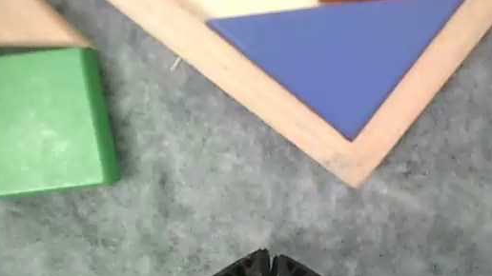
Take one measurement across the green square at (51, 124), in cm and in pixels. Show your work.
Actual size: about 3.7 cm
Edge pixels: (46, 49), (56, 189)
Size in pixels = sqrt((56 - 46)^2 + (189 - 49)^2) = 140 px
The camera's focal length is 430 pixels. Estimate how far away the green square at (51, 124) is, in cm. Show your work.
Depth = focal length * actual size / size in pixels = 430 * 3.7 / 140 = 11.4 cm
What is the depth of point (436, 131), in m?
0.128
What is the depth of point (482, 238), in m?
0.135
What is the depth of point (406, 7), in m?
0.115
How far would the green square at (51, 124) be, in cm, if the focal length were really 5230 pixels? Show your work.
Depth = focal length * actual size / size in pixels = 5230 * 3.7 / 140 = 138.2 cm
